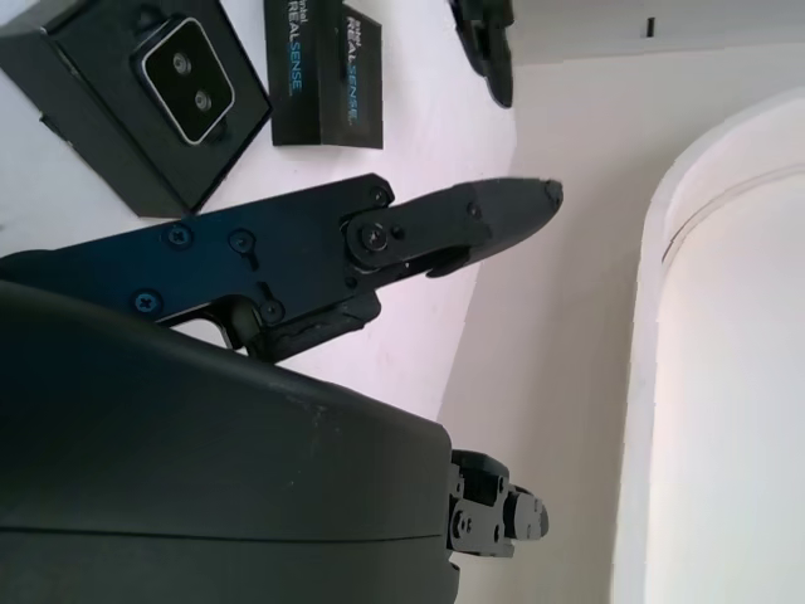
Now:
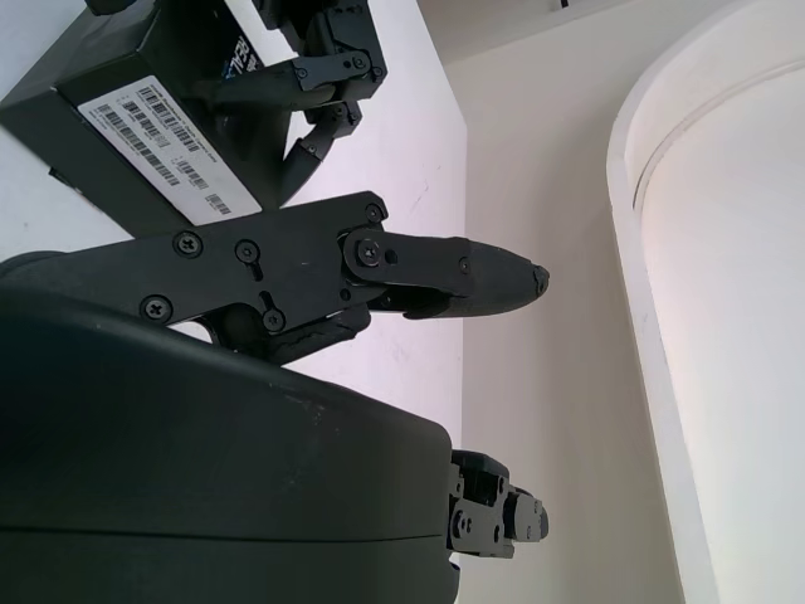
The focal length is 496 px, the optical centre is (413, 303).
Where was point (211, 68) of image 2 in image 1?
moved
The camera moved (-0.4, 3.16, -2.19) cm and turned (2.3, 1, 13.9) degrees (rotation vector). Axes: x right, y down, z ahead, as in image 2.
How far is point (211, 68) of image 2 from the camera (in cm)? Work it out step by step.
In image 1: it moved, so can't triangulate
Depth ≈ 23.6 cm
